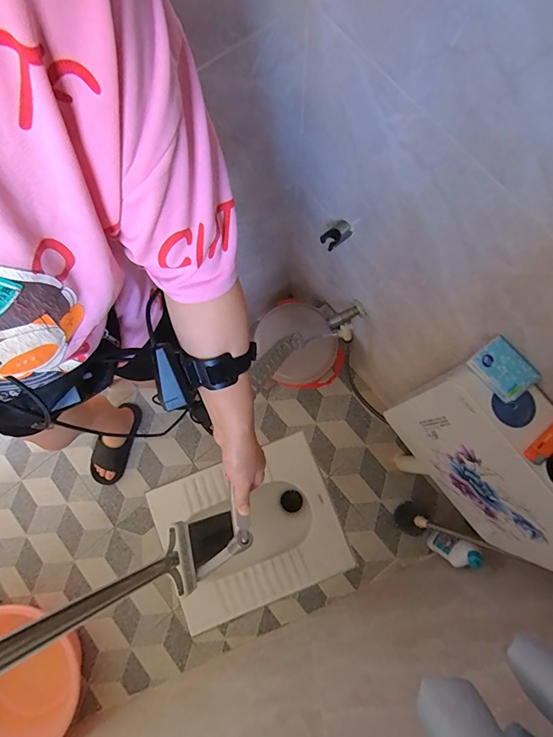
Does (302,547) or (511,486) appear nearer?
(511,486)

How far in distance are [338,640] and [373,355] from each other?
67.6cm

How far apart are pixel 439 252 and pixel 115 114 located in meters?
0.429

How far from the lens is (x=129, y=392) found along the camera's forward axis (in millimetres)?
1170

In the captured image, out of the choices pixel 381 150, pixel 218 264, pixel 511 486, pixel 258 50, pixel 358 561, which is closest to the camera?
pixel 218 264

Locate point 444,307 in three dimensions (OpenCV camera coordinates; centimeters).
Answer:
(25.4, -9.3, 57.6)

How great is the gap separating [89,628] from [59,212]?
4.002 feet

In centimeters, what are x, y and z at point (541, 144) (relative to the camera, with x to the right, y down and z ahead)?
(22.0, -18.6, 31.7)

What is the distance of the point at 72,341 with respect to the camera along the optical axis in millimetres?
353

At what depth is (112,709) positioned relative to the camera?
3.314 feet

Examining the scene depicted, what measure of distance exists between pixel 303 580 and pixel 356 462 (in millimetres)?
356

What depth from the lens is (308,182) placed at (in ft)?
2.202

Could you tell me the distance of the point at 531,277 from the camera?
0.411m

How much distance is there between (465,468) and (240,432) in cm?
44.1

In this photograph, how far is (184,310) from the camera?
1.210 feet

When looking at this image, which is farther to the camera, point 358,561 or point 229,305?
point 358,561

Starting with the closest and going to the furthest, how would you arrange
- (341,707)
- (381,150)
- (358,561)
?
(381,150)
(341,707)
(358,561)

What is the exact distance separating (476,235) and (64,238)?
41.5 cm

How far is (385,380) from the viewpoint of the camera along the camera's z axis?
1014mm

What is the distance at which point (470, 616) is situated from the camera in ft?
2.501

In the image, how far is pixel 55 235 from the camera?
0.818 ft

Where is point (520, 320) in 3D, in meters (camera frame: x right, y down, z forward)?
(0.301, -0.059, 0.471)

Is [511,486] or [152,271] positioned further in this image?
[511,486]
